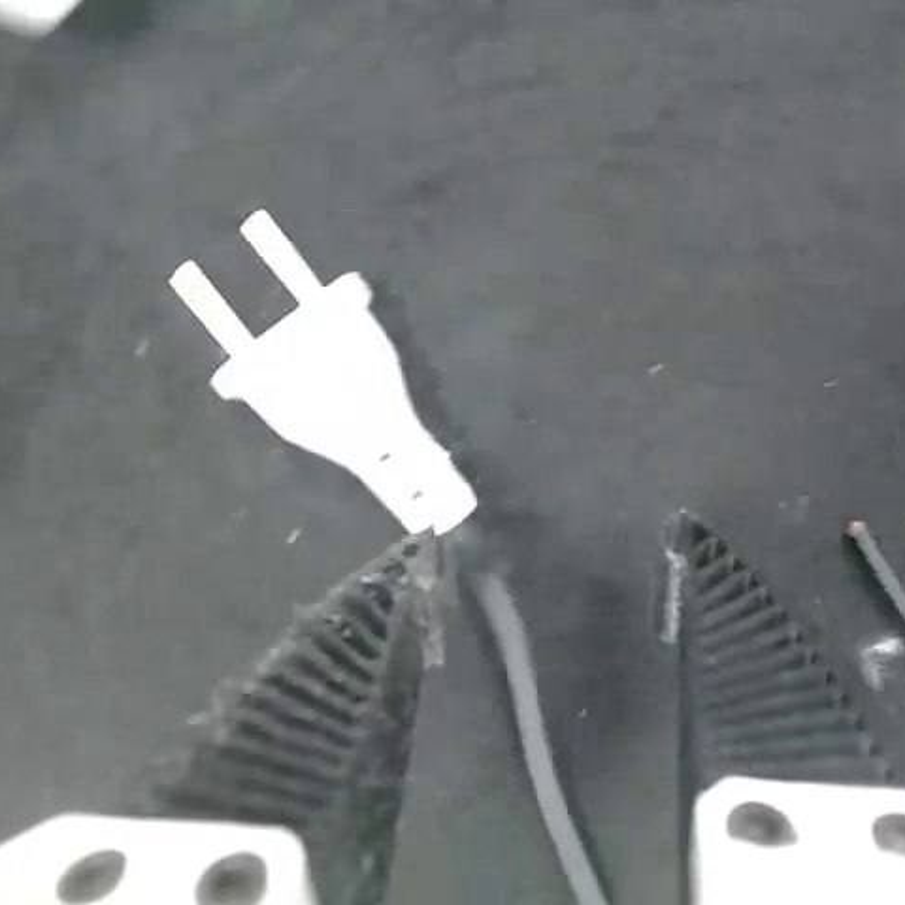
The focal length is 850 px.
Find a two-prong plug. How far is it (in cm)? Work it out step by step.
Position in the image: (327, 396)
Edge pixels: (260, 418), (394, 349)
Span in the image = sqrt((394 - 260)^2 + (418 - 349)^2) = 151 px
Real span: about 2.3 cm
Distance from the camera = focal length * real span / span in the image = 850 * 2.3 / 151 = 12.9 cm
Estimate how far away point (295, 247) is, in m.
0.128
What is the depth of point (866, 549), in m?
0.157
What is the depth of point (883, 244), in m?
0.143
